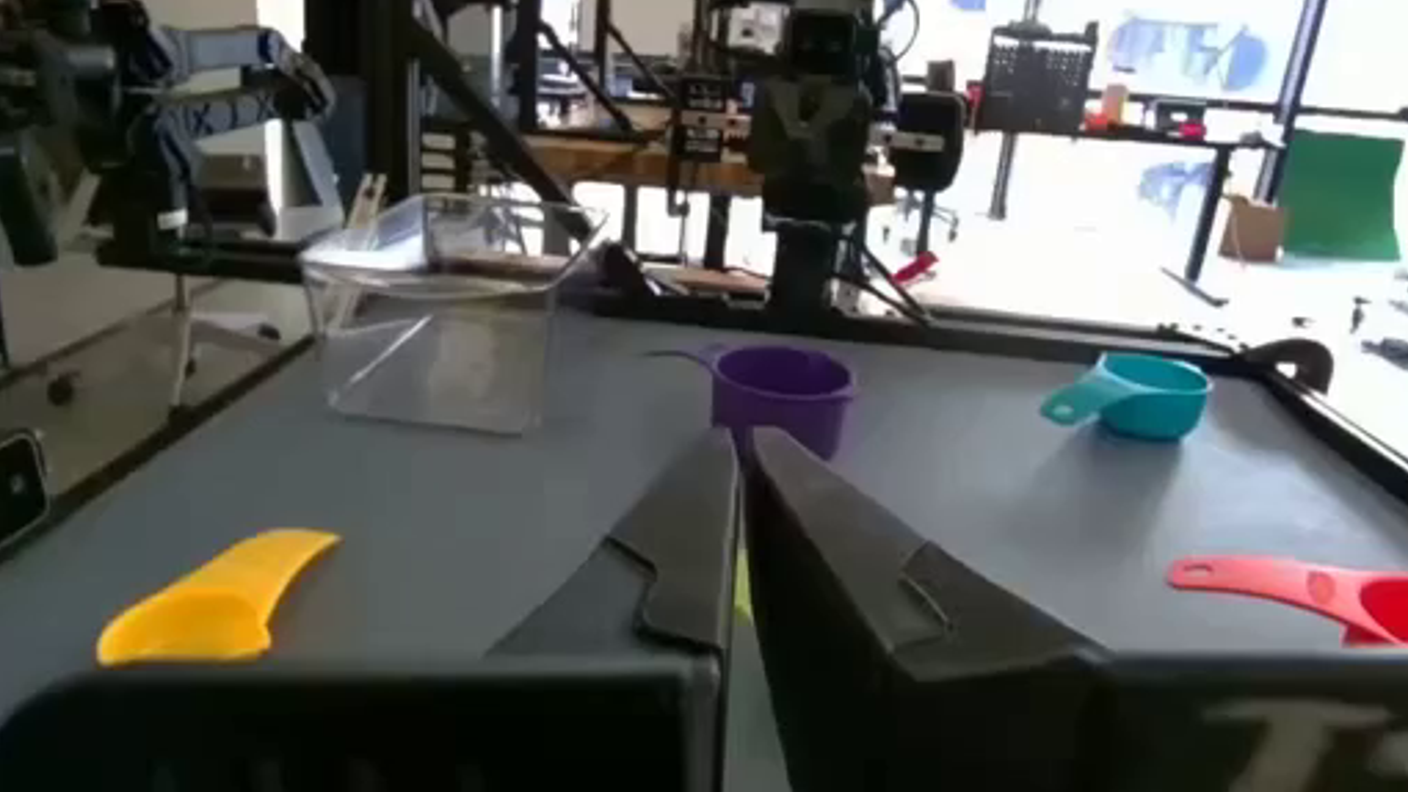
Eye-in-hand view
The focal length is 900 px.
The light blue cup at x=1147, y=393 appears at a camera distance of 57.4 cm.
Taking depth into account, the yellow handle at x=200, y=619 and the light blue cup at x=1147, y=393 are 54.2 cm apart.
The true length of the light blue cup at x=1147, y=393, not its pixel size, is 8.9 cm.
